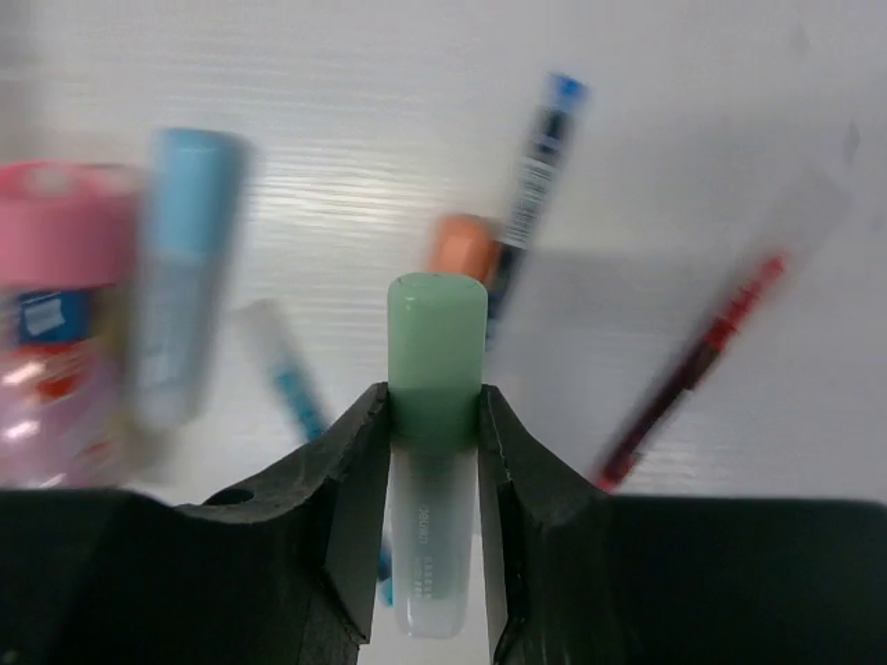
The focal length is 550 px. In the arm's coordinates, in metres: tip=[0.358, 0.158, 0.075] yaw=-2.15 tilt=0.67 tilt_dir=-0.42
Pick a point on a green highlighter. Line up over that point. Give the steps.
Green highlighter: at (437, 334)
Going straight down, the gripper lands at: (434, 398)
Error right in the picture ≈ 0.003 m
Error up in the picture ≈ 0.021 m
Picture right, in the arm's axes = (cos(yaw), sin(yaw)) = (cos(-2.15), sin(-2.15)) = (-0.547, -0.837)
Picture up, in the arm's axes = (-sin(yaw), cos(yaw)) = (0.837, -0.547)
Move = error right × picture right + error up × picture up = 0.003 × (-0.547, -0.837) + 0.021 × (0.837, -0.547) = (0.016, -0.014) m
Goal = tip + move = (0.358, 0.158) + (0.016, -0.014) = (0.374, 0.144) m
Distance to move = √(0.016² + (-0.014)²) = 0.021 m
Lined up already (within 0.02 m)? 0.021 ≥ 0.02, so no
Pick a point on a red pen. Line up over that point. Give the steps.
Red pen: at (693, 367)
Going straight down, the gripper lands at: (434, 398)
Error right in the picture ≈ 0.086 m
Error up in the picture ≈ -0.005 m (as if seen from straight overhead; perspective puts the point's pixel above the landing spot)
Picture right, in the arm's axes = (cos(yaw), sin(yaw)) = (cos(-2.15), sin(-2.15)) = (-0.547, -0.837)
Picture up, in the arm's axes = (-sin(yaw), cos(yaw)) = (0.837, -0.547)
Move = error right × picture right + error up × picture up = 0.086 × (-0.547, -0.837) + (-0.005) × (0.837, -0.547) = (-0.051, -0.069) m
Goal = tip + move = (0.358, 0.158) + (-0.051, -0.069) = (0.307, 0.089) m
Distance to move = √((-0.051)² + (-0.069)²) = 0.086 m
Lined up already (within 0.02 m)? 0.086 ≥ 0.02, so no
